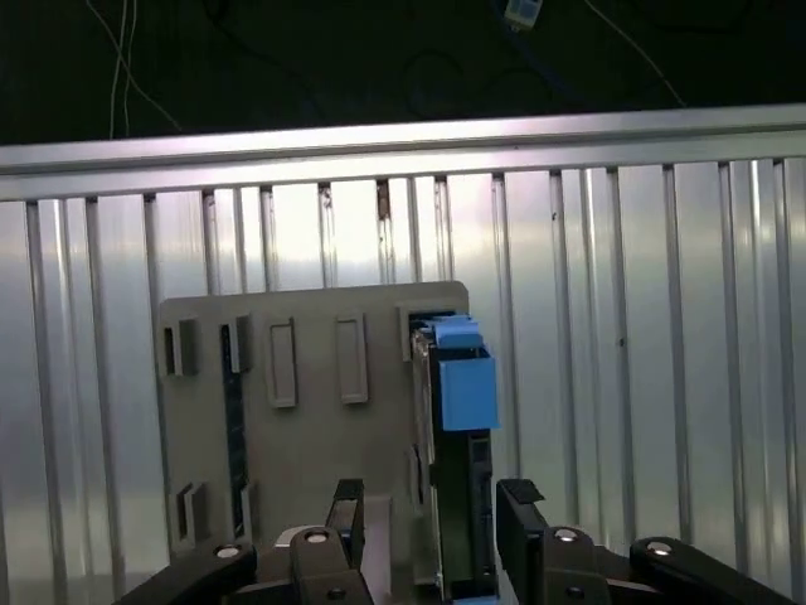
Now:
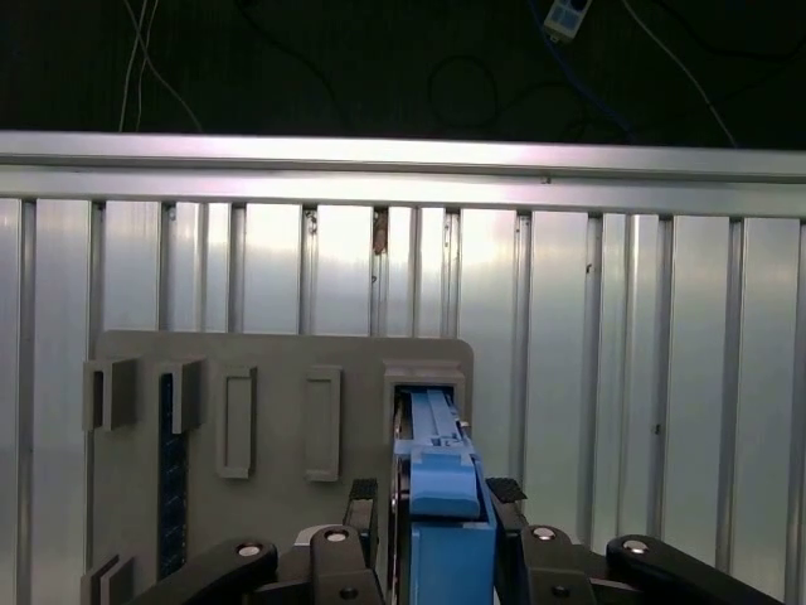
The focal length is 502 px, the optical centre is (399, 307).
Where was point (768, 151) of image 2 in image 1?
[688, 110]
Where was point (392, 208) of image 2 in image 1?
[391, 180]
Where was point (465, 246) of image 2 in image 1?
[452, 206]
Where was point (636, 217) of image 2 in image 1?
[588, 171]
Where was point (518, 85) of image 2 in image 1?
[485, 74]
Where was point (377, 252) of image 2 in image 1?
[381, 217]
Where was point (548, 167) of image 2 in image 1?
[513, 136]
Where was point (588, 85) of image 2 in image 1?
[551, 69]
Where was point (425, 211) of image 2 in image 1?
[417, 180]
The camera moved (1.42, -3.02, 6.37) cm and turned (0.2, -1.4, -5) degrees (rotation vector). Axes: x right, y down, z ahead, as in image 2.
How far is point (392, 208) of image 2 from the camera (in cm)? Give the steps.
Match in image 1: (391, 180)
Lens distortion: small
Without the rotation = (391, 180) rotated by (-0.2, 1.4, 5) degrees = (414, 182)
Disparity in y = 182 − 208 = -26 px
Pixels from centre = 182 − 307 = -125 px
Depth = (focal length × move down − pixels from centre × move ahead) / disparity = (502 × (-3.02) − (-125) × 6.37) / (-26) = (-1516.04 − (-796.25)) / (-26) = -719.79 / (-26) = 27.7 cm
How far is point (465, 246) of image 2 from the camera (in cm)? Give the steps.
Match in image 1: (452, 206)
Lens distortion: small
Without the rotation = (452, 206) rotated by (-0.2, 1.4, 5) degrees = (473, 213)
Disparity in y = 213 − 246 = -33 px
Pixels from centre = 213 − 307 = -94 px
Depth = (focal length × move down − pixels from centre × move ahead) / disparity = (502 × (-3.02) − (-94) × 6.37) / (-33) = (-1516.04 − (-598.78)) / (-33) = -917.26 / (-33) = 27.8 cm
